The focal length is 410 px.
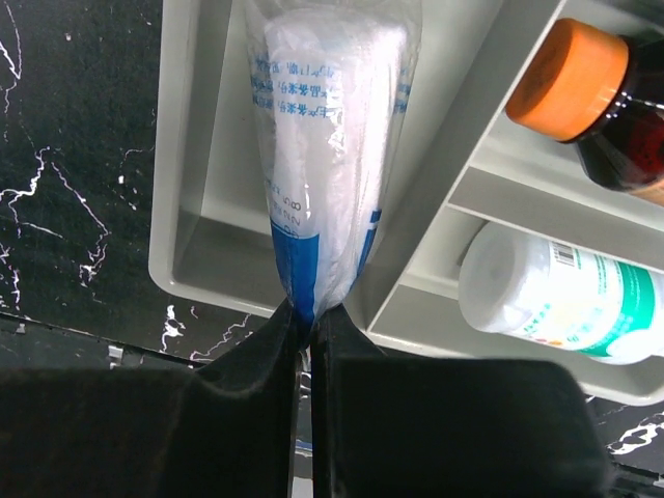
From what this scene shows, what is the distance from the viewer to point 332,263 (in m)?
0.106

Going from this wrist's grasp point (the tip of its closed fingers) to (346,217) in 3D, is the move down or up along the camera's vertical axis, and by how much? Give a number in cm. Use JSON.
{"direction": "up", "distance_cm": 2.5}

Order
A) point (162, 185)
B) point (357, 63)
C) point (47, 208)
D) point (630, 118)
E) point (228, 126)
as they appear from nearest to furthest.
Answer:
point (357, 63) → point (630, 118) → point (162, 185) → point (228, 126) → point (47, 208)

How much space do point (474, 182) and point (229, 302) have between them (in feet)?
0.336

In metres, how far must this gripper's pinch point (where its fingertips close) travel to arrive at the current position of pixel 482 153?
0.084

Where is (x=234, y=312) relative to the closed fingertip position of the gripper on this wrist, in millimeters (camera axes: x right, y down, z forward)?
(-43, 15, 66)

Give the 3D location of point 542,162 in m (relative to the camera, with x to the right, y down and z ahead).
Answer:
(0.079, -0.034, 0.153)

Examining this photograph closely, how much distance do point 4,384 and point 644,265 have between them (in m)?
0.173

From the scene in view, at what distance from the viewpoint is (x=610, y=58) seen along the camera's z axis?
0.100m

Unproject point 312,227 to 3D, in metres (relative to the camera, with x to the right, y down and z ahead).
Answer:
(-0.005, -0.006, 0.099)

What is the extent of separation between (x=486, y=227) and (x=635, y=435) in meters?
0.225

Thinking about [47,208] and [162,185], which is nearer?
[162,185]

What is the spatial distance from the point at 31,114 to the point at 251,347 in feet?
0.435

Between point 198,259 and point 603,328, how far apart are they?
154mm

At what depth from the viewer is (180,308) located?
8.46 inches

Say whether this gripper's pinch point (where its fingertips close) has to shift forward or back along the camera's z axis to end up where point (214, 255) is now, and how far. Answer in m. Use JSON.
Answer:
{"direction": "forward", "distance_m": 0.021}

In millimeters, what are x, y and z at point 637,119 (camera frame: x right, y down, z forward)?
(80, -35, 106)

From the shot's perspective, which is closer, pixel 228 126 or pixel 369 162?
pixel 369 162

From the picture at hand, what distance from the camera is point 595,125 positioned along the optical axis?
109 millimetres

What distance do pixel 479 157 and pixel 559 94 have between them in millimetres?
49

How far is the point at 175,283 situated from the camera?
154 millimetres

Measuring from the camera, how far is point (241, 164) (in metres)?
0.159

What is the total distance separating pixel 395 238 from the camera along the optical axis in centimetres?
16.2

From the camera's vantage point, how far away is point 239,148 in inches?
6.09

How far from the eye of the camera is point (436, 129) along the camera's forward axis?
0.480ft

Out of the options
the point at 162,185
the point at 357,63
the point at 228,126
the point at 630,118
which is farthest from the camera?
the point at 228,126

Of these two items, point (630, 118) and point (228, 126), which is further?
point (228, 126)
